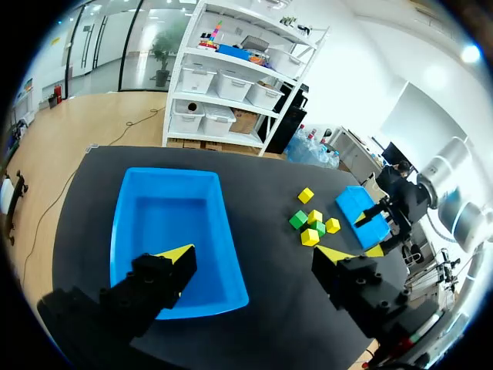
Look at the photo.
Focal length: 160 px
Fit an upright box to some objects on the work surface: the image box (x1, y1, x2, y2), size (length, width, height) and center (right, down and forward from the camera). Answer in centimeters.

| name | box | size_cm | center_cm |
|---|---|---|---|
| yellow cube | [301, 229, 320, 247] | [3.6, 3.0, 2.9] | [14.5, 12.6, 34.2] |

